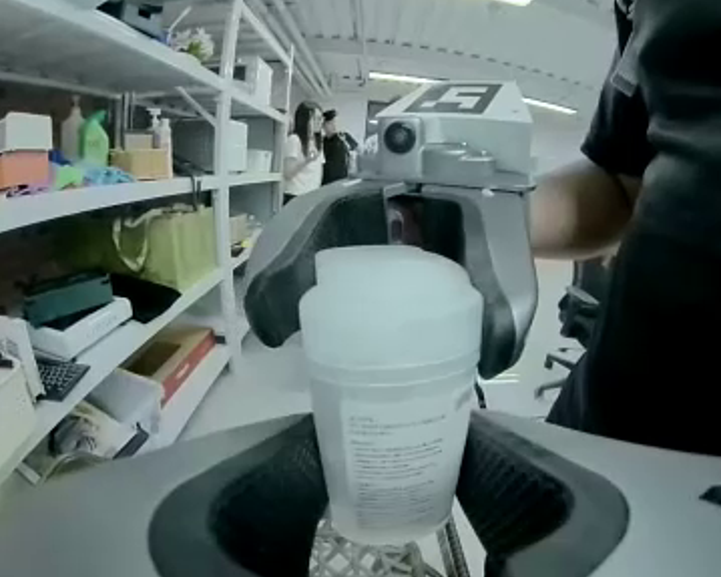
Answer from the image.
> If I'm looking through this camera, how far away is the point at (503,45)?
The camera is 2.79 metres from the point at (503,45).
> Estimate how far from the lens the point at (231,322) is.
It's roughly 1.51 metres from the lens.
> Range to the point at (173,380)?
1.19 metres or so.
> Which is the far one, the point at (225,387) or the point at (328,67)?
That would be the point at (328,67).
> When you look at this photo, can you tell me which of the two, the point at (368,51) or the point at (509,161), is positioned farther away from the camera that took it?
The point at (368,51) is deeper.
